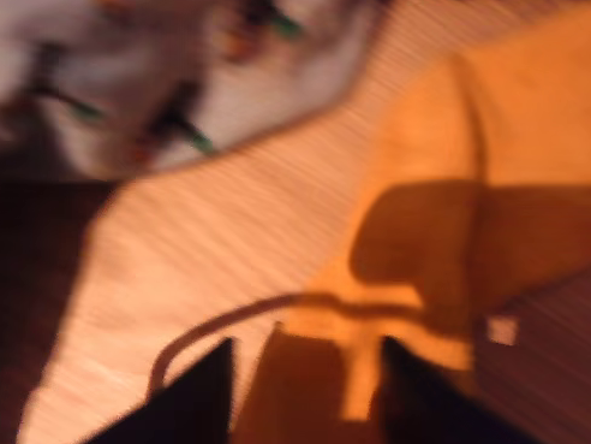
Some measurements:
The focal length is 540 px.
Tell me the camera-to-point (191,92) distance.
Around 0.149 m.
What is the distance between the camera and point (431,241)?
Somewhere near 0.146 m.
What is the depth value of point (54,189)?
Its depth is about 0.164 m.
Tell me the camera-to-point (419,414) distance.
Its depth is about 0.095 m.
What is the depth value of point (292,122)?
It's 0.164 m away.
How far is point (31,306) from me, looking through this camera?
0.158 m, roughly.
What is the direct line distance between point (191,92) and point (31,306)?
approx 0.077 m
